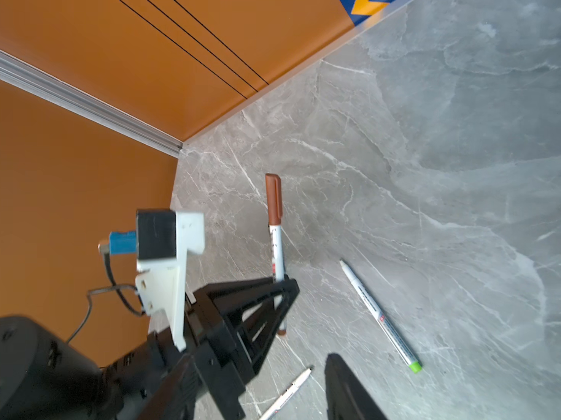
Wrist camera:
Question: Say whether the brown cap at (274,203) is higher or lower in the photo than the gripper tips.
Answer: Higher.

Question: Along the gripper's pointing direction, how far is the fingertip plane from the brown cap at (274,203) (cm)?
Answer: 14.1 centimeters.

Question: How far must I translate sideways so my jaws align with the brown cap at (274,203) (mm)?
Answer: 11 millimeters right.

